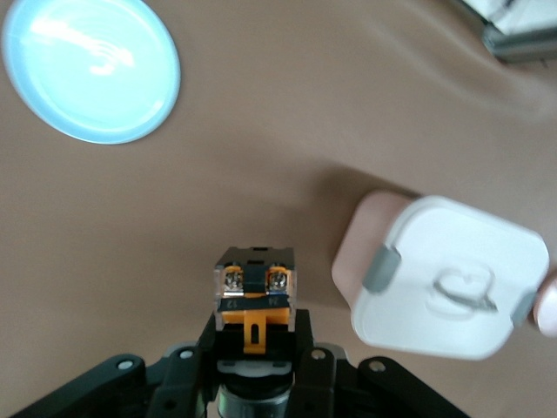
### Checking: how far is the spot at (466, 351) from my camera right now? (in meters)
Roughly 0.573 m from the viewpoint.

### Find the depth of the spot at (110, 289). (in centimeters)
Around 51.7 cm.

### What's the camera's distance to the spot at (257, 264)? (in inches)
The camera is 5.4 in from the spot at (257, 264).

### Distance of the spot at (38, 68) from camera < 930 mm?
yes

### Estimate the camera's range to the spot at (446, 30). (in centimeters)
Roughly 53.7 cm.

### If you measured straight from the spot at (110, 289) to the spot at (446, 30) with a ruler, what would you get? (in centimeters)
67.2 cm or so.

